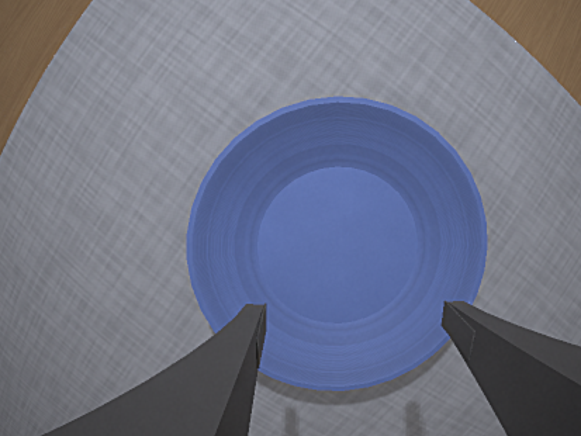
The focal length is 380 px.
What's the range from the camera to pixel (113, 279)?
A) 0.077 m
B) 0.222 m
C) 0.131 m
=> B
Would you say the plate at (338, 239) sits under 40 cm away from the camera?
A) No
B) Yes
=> B
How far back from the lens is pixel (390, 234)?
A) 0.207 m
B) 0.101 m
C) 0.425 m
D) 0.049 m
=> A
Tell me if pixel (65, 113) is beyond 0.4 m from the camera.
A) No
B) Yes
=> A
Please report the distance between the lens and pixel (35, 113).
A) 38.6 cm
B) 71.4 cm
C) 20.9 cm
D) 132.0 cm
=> C
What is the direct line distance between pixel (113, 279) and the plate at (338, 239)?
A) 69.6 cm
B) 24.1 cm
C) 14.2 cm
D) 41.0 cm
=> C
